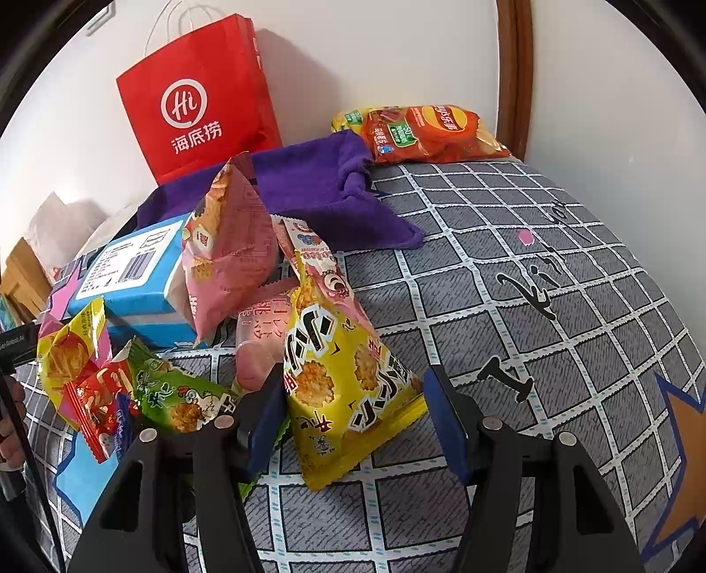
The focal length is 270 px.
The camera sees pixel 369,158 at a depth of 9.1 inches.
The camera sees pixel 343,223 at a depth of 7.5 inches.
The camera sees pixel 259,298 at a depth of 5.8 inches.
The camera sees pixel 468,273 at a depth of 6.7 inches.
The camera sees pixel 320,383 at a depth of 3.6 inches.
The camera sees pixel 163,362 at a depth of 3.9 inches.
